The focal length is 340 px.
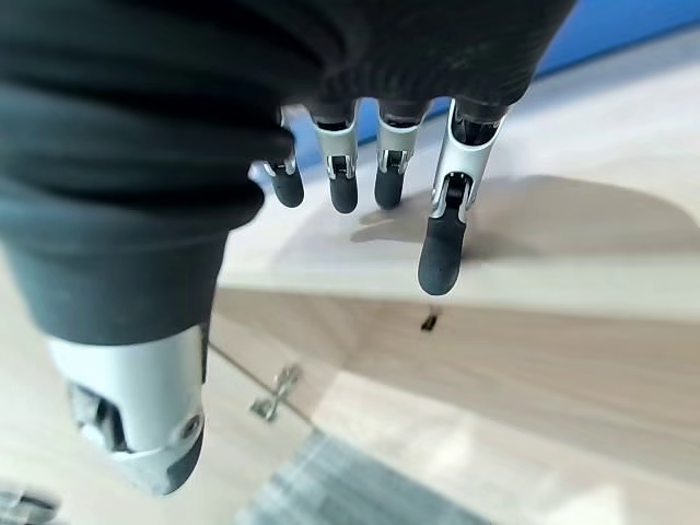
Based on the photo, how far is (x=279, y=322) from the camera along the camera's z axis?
58.4 centimetres

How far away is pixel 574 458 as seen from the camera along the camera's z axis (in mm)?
393

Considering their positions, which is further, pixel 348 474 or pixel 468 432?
pixel 348 474

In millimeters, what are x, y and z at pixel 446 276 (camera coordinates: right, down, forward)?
(39, -1, 117)

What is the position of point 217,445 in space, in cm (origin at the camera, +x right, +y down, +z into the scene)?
(-18.4, 26.6, 55.6)

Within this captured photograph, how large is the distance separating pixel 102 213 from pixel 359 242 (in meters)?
0.138

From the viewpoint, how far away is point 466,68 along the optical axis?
0.235 ft

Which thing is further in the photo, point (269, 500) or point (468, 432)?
point (269, 500)

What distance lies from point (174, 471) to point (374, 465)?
20.43 inches

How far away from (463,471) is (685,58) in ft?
1.501

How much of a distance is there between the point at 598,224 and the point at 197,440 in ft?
0.486

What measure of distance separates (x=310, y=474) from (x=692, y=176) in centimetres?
67.1

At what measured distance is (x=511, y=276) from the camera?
12.7 centimetres

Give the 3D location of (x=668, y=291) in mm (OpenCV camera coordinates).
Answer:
(95, 3, 96)

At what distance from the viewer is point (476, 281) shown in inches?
5.26

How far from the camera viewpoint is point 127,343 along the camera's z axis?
0.062 meters

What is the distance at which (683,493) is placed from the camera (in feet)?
1.063

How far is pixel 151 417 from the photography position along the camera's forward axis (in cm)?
7.7

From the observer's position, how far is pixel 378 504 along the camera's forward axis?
53.5 centimetres

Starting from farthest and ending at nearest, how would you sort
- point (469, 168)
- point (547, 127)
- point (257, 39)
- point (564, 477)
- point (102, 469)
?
point (102, 469) > point (564, 477) > point (547, 127) > point (469, 168) > point (257, 39)

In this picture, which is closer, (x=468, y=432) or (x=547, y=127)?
(x=547, y=127)

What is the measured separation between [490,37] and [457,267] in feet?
0.230

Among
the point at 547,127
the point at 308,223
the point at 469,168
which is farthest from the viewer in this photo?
the point at 308,223
